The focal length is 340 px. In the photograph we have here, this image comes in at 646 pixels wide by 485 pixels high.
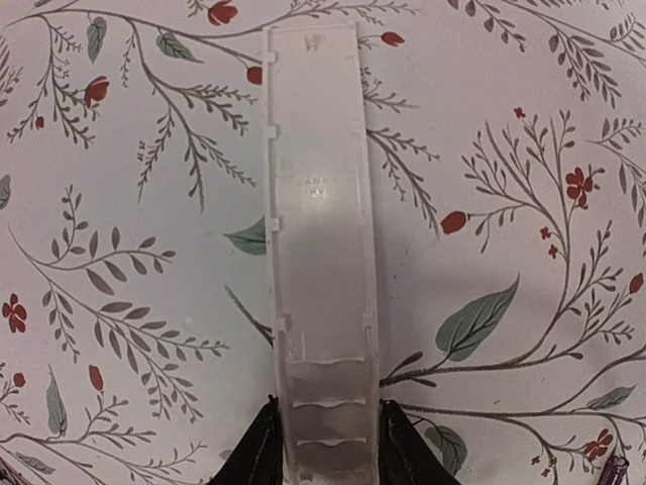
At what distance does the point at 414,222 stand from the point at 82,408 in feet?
0.442

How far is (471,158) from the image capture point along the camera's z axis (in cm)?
9.5

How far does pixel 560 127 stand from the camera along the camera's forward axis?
0.095m

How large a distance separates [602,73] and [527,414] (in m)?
0.133

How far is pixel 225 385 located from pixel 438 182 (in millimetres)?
88

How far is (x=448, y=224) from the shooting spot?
0.095 m

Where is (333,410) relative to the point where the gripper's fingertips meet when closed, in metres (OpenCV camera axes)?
(0.001, -0.001, 0.001)

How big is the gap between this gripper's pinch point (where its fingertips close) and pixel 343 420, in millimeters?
5

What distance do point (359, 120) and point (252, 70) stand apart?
0.037 meters

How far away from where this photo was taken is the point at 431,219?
0.312 ft

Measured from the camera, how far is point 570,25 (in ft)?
0.312

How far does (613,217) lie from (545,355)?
5.6cm

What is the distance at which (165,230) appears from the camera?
96 mm

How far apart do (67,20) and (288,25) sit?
103mm

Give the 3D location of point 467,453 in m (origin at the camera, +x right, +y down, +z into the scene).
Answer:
(0.048, 0.072, 0.094)

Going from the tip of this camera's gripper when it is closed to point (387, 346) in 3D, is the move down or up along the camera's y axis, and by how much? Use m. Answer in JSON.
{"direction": "up", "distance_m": 0.022}

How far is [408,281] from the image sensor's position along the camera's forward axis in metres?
0.095

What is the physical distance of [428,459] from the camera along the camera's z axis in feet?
0.202

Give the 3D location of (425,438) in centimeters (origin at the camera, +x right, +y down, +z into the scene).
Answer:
(3.2, 6.3, 9.4)

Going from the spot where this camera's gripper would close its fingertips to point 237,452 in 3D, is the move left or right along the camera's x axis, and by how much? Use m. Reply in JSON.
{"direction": "left", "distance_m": 0.021}

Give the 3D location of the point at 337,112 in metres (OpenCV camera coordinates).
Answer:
(0.004, -0.037, 0.096)

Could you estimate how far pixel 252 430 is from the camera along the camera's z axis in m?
0.076
